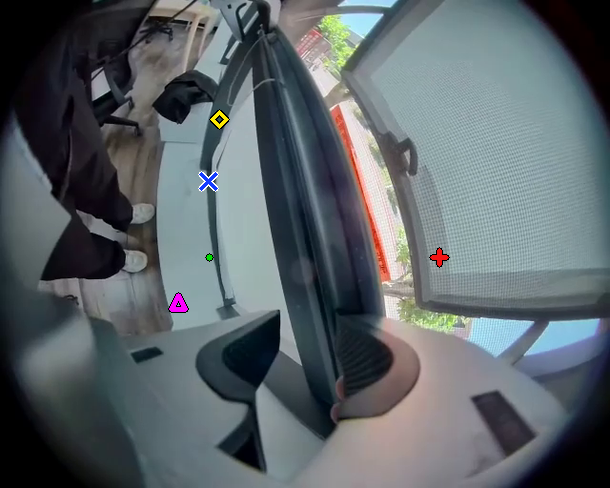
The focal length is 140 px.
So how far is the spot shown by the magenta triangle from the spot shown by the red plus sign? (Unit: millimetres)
The distance from the spot shown by the magenta triangle to the spot shown by the red plus sign is 1108 millimeters.
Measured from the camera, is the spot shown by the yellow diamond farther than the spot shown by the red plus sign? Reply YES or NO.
YES.
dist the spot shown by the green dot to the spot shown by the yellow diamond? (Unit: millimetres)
The straight-line distance between the spot shown by the green dot and the spot shown by the yellow diamond is 730 millimeters.
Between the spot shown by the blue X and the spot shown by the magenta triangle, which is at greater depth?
Of the pair the spot shown by the blue X and the spot shown by the magenta triangle, the one farther out is the spot shown by the blue X.
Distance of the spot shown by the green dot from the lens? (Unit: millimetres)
In this image, the depth of the spot shown by the green dot is roughly 750 millimeters.
